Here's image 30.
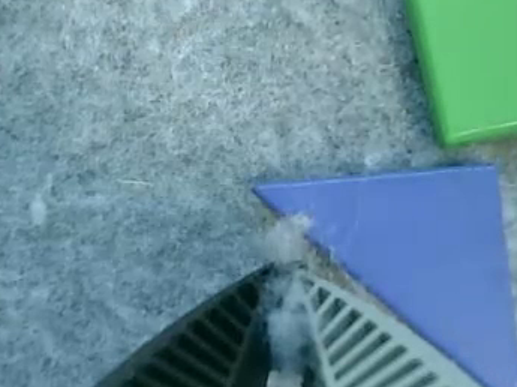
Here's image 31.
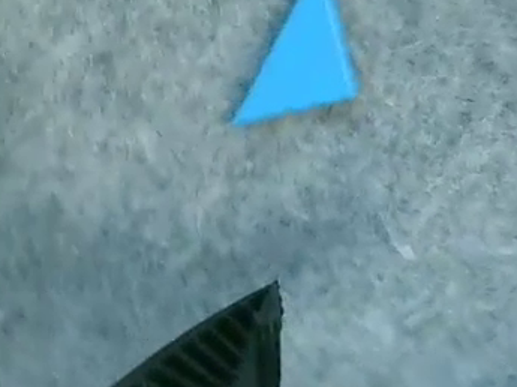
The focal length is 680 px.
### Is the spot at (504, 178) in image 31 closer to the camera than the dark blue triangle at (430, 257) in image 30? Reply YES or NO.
NO

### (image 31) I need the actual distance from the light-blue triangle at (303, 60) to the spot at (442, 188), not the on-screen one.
5.1 cm

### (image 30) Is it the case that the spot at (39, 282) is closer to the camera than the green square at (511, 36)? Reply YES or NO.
NO

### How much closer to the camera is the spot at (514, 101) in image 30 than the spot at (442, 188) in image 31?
5.6 cm

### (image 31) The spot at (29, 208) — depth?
22.4 cm

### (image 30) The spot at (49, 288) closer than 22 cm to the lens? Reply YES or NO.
YES

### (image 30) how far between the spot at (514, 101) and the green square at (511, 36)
1.3 cm

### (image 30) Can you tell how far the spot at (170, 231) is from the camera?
14.3 cm

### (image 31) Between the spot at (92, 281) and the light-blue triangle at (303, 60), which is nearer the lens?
The light-blue triangle at (303, 60)

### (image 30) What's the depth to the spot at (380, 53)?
13.8 cm

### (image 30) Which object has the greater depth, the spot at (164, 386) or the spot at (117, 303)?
The spot at (117, 303)

